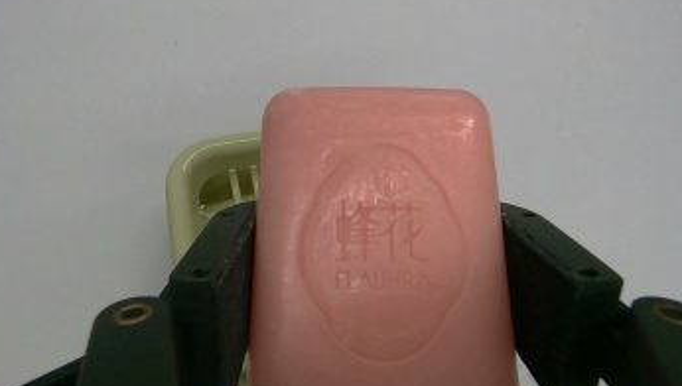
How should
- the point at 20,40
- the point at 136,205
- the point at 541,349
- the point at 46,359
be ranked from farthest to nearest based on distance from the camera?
the point at 20,40 → the point at 136,205 → the point at 46,359 → the point at 541,349

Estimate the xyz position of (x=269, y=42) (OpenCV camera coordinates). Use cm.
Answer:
(-4.0, -8.3, 23.9)

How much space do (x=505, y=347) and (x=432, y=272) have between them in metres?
0.020

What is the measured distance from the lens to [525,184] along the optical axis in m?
0.213

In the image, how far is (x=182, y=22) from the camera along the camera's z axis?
0.239 metres

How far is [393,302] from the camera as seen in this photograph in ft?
0.255

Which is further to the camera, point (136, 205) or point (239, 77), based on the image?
point (239, 77)

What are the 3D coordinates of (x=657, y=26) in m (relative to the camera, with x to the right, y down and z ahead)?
(0.202, -0.106, 0.282)

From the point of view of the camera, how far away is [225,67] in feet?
0.745

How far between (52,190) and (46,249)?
0.028 meters

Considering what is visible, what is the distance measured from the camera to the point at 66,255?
17.2 centimetres

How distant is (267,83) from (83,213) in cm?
10.8

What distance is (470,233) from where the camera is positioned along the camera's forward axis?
83mm

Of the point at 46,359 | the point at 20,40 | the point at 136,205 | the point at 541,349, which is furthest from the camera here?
the point at 20,40

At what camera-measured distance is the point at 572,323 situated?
6.9 cm

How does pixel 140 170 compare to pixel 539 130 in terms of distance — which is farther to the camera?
pixel 539 130

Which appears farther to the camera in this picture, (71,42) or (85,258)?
(71,42)

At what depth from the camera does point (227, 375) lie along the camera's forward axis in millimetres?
72

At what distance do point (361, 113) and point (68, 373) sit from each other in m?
0.068

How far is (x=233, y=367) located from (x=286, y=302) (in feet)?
0.048

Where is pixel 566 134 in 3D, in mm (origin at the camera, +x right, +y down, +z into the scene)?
(120, -31, 231)

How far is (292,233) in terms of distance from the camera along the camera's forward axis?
8.1 cm

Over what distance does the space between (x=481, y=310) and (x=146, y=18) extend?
0.239 m
